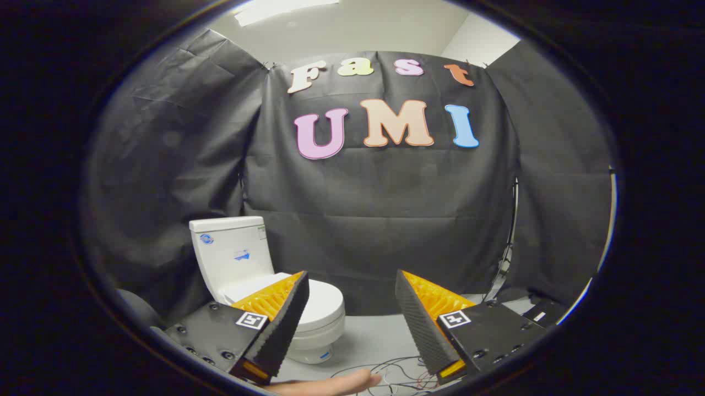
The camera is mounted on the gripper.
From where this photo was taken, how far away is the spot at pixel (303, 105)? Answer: 850 mm.
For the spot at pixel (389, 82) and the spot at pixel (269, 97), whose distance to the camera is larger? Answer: The spot at pixel (269, 97) is more distant.
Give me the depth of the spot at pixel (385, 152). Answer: It's about 796 mm away.
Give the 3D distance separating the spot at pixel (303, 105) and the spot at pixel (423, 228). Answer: I get 990 mm.
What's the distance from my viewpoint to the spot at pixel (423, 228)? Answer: Around 780 mm.
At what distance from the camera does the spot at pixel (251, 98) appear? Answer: Looks like 836 mm.
